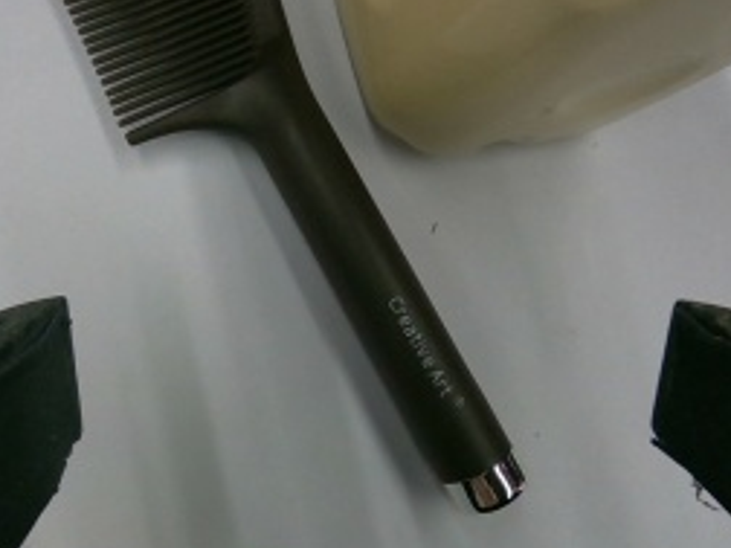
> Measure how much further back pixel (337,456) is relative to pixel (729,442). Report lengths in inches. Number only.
2.6
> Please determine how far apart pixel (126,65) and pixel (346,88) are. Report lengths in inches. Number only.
2.2
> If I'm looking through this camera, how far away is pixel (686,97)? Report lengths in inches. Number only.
8.2
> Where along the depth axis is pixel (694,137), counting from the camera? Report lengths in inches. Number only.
8.1
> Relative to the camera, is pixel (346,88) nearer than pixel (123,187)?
No.
